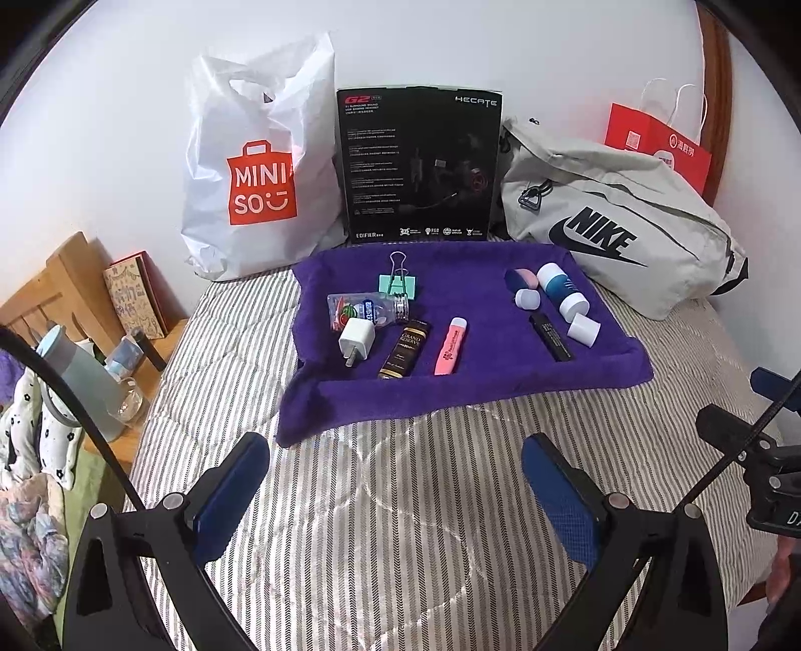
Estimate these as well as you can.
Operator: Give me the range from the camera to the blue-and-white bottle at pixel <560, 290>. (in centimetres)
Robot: I'd say 31.6 cm.
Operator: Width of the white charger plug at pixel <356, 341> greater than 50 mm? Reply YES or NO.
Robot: NO
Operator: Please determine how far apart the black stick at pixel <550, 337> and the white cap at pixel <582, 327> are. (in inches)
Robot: That's roughly 1.6 in.
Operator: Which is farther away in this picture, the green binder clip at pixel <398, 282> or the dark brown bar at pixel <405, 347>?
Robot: The green binder clip is more distant.
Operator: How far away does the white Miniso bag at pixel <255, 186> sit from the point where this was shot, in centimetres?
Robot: The white Miniso bag at pixel <255, 186> sits about 29.4 cm away.
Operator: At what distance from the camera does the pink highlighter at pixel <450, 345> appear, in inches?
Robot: Depth: 11.3 in.
